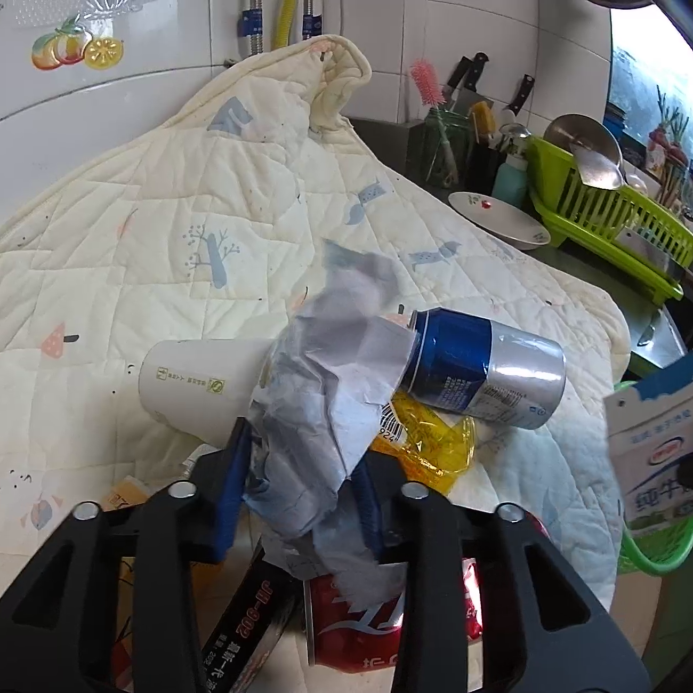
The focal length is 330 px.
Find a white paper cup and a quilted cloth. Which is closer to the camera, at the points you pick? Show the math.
White paper cup: at (195, 379), depth ≈ 16.5 cm
Quilted cloth: at (83, 267), depth ≈ 22.2 cm
Depths: 16.5 < 22.2
Closer to the camera: white paper cup
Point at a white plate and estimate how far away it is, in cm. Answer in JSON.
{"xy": [499, 219], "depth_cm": 45.6}
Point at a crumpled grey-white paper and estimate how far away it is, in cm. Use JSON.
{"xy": [328, 383], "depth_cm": 10.0}
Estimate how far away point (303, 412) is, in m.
0.097
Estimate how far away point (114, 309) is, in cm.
23.0
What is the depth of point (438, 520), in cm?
6.4
